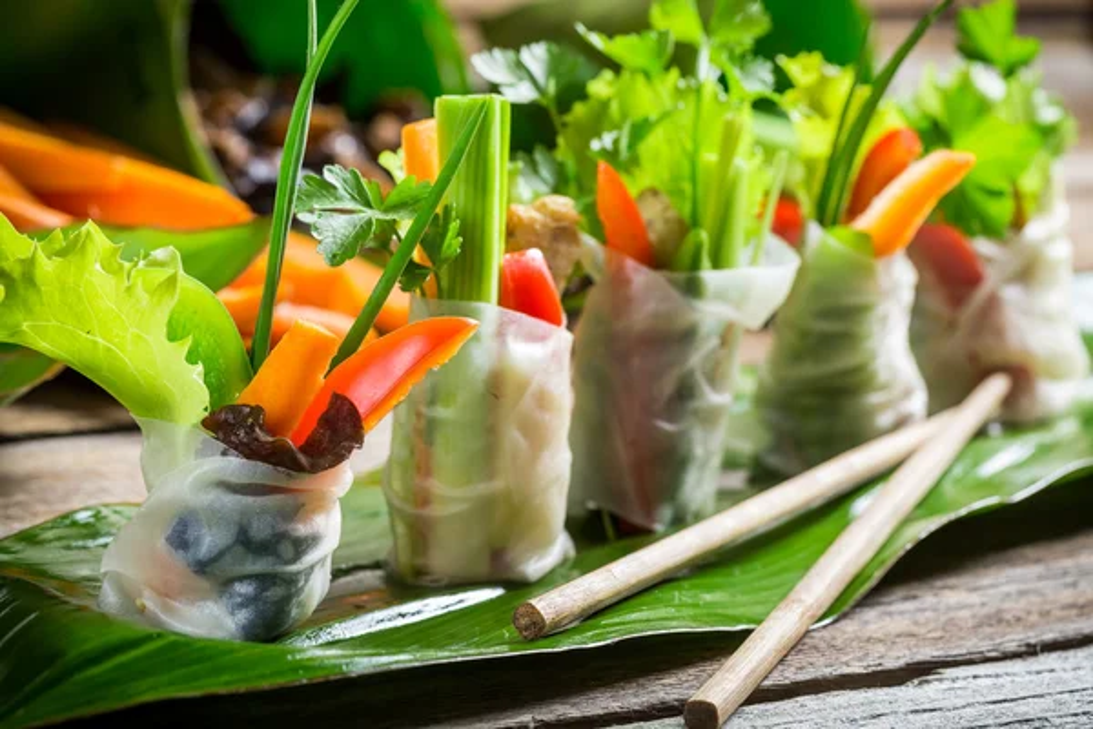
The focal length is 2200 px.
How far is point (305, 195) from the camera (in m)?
0.444
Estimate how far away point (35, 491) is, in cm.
56.4
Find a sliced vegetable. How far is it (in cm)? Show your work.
Location: (152, 201)
Endpoints: (0, 159), (250, 210)
Apparent size = √((250 − 0)² + (210 − 159)²) = 255 px
True size ≈ 7.9 cm
Depth = focal length × true size / apparent size = 2200 × 7.9 / 255 = 68.2 cm
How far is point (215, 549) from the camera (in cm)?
44.0
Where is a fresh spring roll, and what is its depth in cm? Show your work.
Location: (662, 379)
Endpoints: (618, 514), (771, 237)
Apparent size = √((771 − 618)² + (514 − 237)²) = 316 px
True size ≈ 7.7 cm
Depth = focal length × true size / apparent size = 2200 × 7.7 / 316 = 53.6 cm
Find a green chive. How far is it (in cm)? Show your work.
Location: (412, 237)
Endpoints: (332, 369), (485, 106)
Apparent size = √((485 − 332)² + (369 − 106)²) = 304 px
True size ≈ 6.2 cm
Depth = focal length × true size / apparent size = 2200 × 6.2 / 304 = 44.9 cm
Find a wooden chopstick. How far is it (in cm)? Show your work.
Location: (716, 531)
Endpoints: (516, 626), (946, 418)
Apparent size = √((946 − 516)² + (626 − 418)²) = 478 px
True size ≈ 10.9 cm
Depth = focal length × true size / apparent size = 2200 × 10.9 / 478 = 50.2 cm
